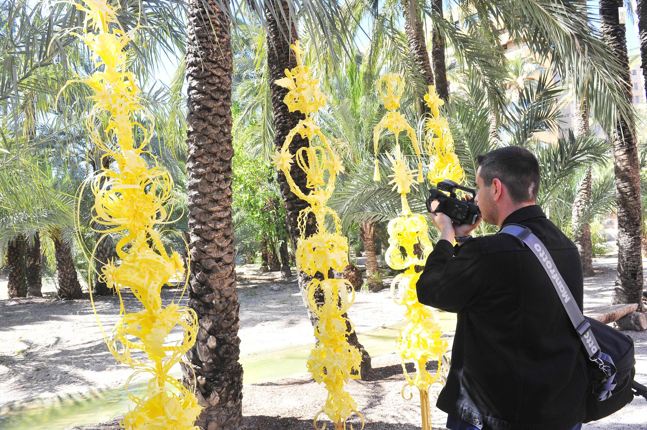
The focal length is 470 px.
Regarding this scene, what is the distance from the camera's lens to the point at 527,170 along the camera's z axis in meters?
1.87

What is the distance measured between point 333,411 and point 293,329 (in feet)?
23.2

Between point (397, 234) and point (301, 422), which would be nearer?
point (397, 234)

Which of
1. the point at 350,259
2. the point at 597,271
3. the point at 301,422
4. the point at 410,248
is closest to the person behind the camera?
the point at 410,248

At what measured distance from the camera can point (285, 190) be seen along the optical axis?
15.6 ft

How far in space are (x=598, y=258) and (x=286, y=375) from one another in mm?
18011

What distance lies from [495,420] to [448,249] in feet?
2.19

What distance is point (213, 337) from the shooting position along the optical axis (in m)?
3.61

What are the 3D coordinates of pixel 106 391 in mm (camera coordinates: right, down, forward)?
(-2886, 2349, 6215)

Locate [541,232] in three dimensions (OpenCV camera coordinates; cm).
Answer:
(84, 7, 179)

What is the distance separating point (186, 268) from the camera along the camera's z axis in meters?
5.39

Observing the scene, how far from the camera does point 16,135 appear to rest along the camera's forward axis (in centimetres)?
364

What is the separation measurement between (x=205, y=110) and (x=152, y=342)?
2349mm

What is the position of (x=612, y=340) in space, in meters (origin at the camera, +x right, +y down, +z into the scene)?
(1.18, 0.51, 1.91)

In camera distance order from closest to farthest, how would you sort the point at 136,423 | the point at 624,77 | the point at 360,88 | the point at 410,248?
the point at 136,423
the point at 410,248
the point at 624,77
the point at 360,88

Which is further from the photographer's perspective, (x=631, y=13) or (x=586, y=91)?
(x=631, y=13)

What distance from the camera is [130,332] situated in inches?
65.9

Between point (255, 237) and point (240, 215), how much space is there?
124 centimetres

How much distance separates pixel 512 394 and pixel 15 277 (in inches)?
662

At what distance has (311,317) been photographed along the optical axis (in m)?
5.04

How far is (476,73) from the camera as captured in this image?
7.13 m

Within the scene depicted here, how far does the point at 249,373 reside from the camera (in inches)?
257

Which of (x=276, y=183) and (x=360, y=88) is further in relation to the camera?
(x=276, y=183)
